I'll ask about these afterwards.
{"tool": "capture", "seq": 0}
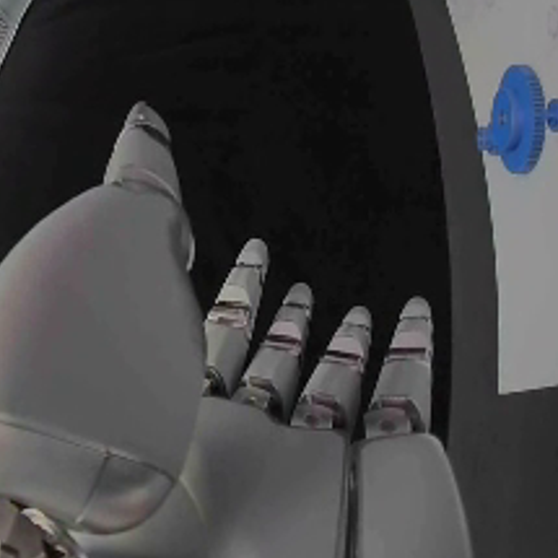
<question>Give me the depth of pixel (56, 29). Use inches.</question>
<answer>39.5 inches</answer>
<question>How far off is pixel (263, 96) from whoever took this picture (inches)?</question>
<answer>31.1 inches</answer>
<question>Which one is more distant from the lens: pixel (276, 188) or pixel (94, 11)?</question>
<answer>pixel (94, 11)</answer>
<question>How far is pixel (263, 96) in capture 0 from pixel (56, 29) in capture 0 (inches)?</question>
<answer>37.4 inches</answer>
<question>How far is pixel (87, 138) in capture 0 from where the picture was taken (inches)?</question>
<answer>32.6 inches</answer>
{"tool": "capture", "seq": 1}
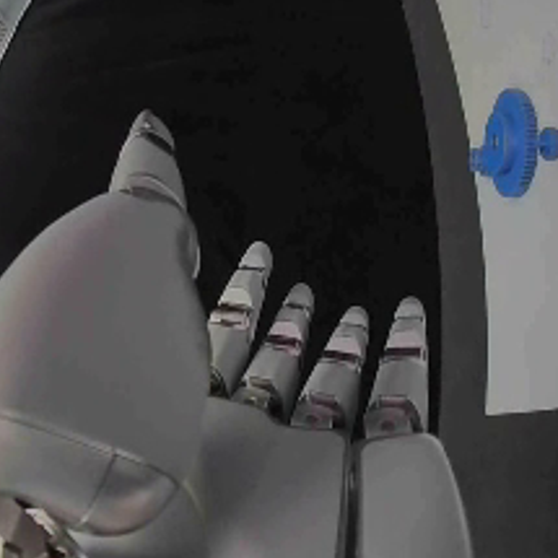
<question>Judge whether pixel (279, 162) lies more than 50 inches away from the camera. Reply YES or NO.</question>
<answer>NO</answer>
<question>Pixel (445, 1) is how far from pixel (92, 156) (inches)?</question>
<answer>33.5 inches</answer>
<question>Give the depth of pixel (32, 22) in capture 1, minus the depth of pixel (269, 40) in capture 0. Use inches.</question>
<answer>8.5 inches</answer>
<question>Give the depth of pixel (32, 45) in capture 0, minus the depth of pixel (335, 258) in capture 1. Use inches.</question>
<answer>13.0 inches</answer>
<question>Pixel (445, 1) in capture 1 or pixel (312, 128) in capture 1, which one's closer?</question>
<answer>pixel (445, 1) in capture 1</answer>
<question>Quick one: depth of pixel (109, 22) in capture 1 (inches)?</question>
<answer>38.2 inches</answer>
